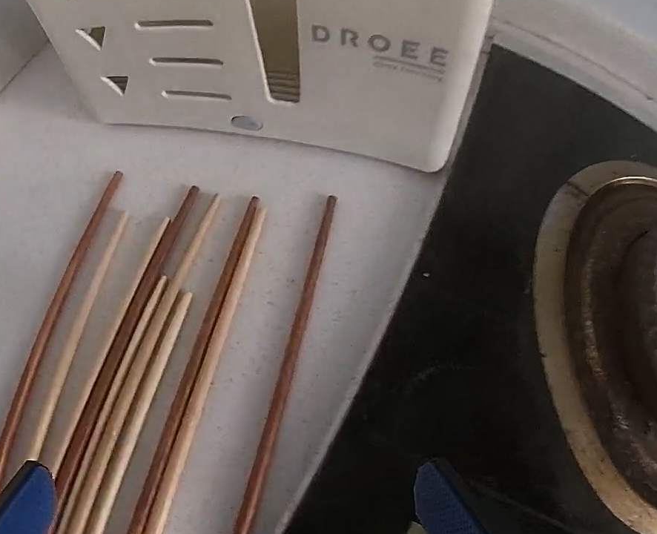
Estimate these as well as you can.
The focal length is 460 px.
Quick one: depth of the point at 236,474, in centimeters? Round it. The depth is 17 centimeters.
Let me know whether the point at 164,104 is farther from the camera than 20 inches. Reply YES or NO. NO.
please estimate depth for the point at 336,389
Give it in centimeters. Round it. Depth: 19 centimeters.
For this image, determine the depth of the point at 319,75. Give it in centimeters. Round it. Depth: 19 centimeters.
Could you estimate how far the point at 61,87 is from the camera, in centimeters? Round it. Looks like 27 centimeters.
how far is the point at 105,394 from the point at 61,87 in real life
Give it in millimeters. That's roughly 233 millimeters.
